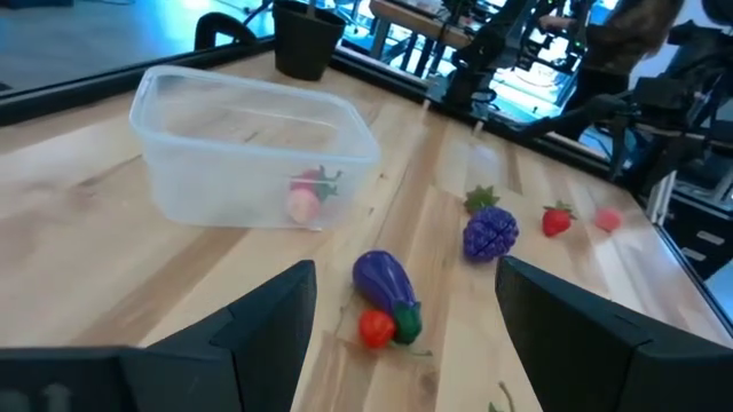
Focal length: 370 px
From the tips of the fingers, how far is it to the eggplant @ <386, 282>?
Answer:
Roughly 6.5 inches
